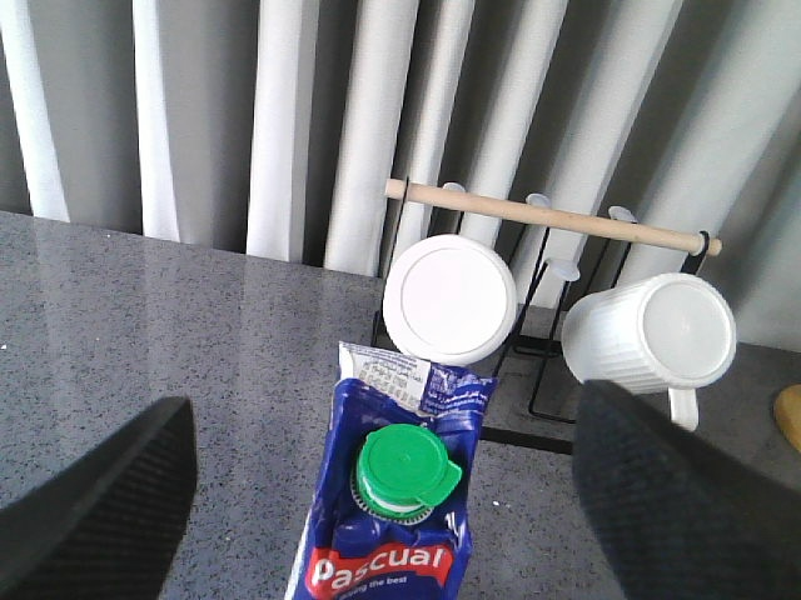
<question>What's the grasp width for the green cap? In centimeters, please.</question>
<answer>3.4 centimetres, roughly.</answer>
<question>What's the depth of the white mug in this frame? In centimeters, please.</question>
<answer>The depth is 39.7 centimetres.</answer>
